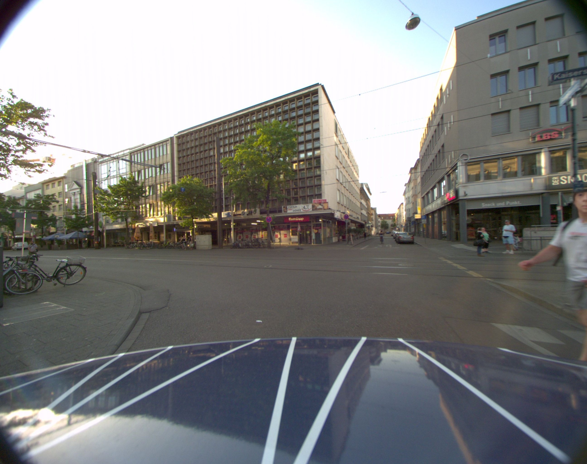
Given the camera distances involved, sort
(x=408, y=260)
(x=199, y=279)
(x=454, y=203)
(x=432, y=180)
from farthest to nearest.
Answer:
(x=432, y=180) > (x=454, y=203) > (x=408, y=260) > (x=199, y=279)

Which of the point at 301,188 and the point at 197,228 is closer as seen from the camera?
the point at 301,188

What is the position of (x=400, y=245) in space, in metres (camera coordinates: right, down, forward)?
(11.72, 1.27, 22.75)

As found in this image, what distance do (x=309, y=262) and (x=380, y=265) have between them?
3.88 meters

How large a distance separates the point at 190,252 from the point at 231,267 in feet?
40.0

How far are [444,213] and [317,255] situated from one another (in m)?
18.6

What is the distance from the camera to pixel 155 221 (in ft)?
114

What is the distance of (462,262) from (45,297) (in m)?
16.2

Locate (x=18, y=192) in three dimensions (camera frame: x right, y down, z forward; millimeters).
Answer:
(-85124, -12794, 63585)

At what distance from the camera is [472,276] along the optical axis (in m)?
7.30

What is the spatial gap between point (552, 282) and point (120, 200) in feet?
137

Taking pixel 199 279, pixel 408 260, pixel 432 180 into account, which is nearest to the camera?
pixel 199 279

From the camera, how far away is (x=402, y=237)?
2430 centimetres

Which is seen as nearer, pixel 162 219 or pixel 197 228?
pixel 197 228

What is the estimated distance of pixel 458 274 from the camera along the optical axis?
7.70 meters

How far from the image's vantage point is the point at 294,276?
8187 millimetres

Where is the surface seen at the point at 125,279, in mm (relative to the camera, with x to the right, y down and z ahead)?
(-7323, 1953, 8935)

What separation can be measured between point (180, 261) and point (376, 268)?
41.7 ft

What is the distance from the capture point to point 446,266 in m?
9.37

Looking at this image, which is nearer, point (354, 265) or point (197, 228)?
point (354, 265)

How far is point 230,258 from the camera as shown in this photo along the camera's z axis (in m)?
15.3

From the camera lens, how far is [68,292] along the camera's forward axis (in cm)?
678

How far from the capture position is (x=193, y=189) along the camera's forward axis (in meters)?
23.0
